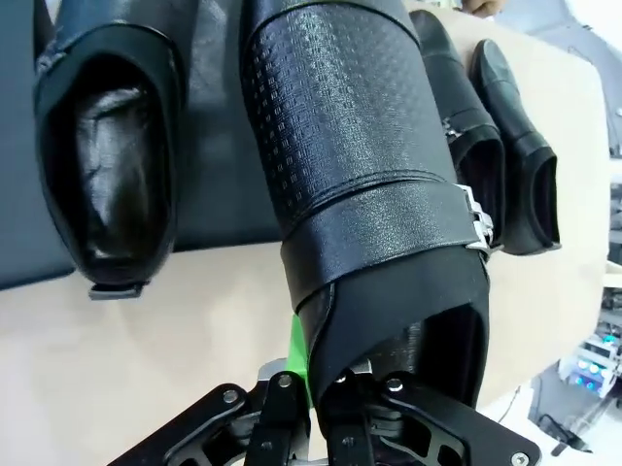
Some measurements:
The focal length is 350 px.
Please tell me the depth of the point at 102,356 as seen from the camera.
~28.3 cm
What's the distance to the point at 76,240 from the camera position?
~13.4 cm
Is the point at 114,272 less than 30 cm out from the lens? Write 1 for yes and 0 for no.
1
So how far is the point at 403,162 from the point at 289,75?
~4.7 cm
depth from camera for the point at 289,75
~10.7 cm
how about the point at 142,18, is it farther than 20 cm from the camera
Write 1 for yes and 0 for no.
0
